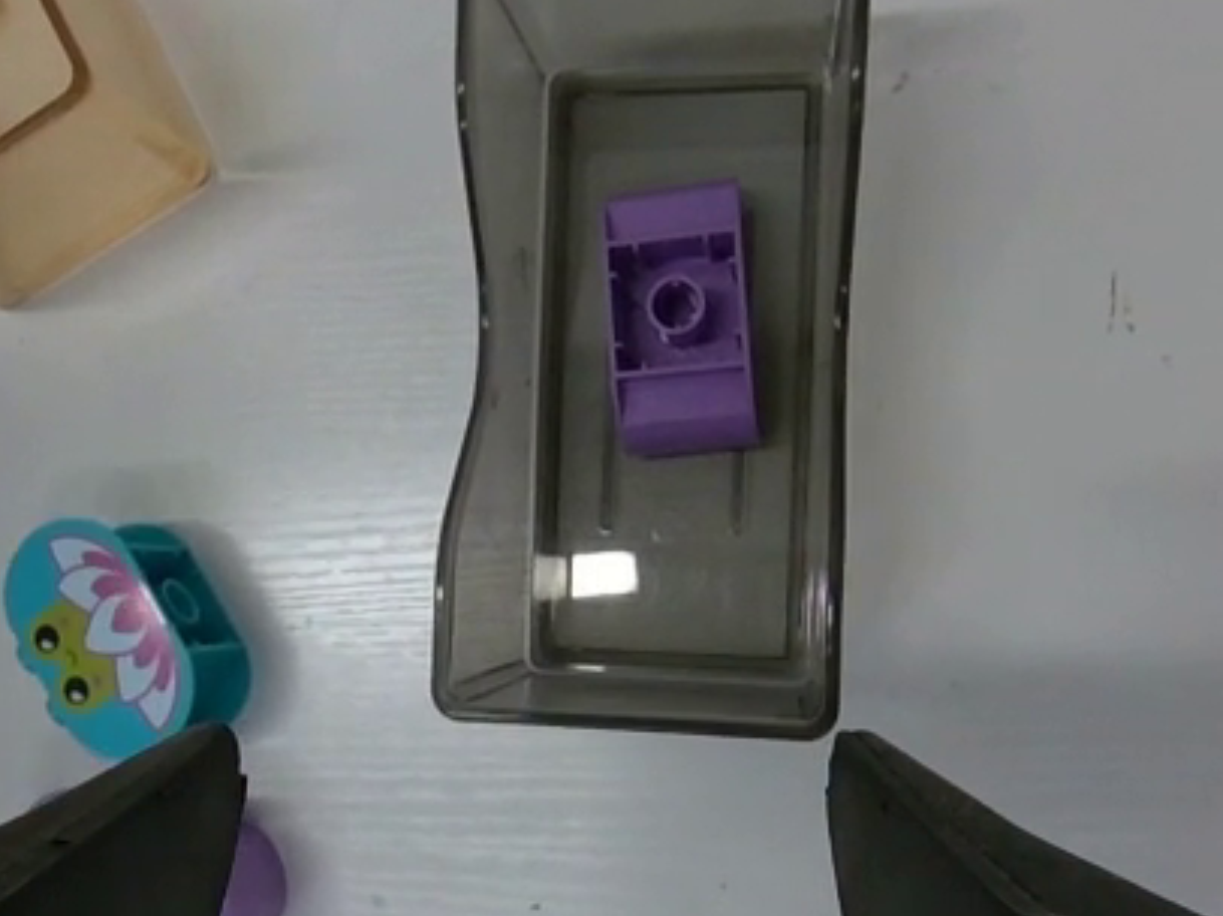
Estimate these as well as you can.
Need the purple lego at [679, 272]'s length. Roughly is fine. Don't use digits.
Six centimetres.

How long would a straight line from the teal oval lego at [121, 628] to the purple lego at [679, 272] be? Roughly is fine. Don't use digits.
Sixteen centimetres.

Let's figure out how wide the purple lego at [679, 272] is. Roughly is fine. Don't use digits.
Three centimetres.

